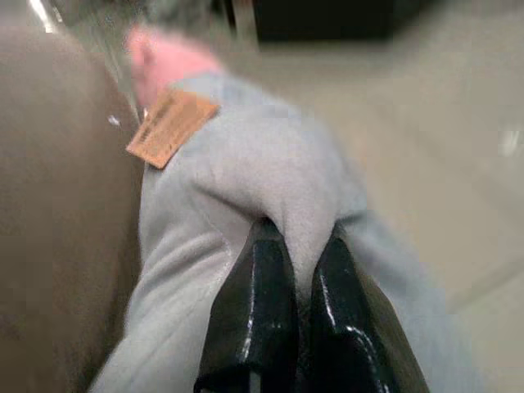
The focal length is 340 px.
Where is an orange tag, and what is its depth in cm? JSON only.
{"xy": [178, 114], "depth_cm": 17.3}
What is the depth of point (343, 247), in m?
0.07
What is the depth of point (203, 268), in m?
0.11
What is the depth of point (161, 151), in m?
0.17
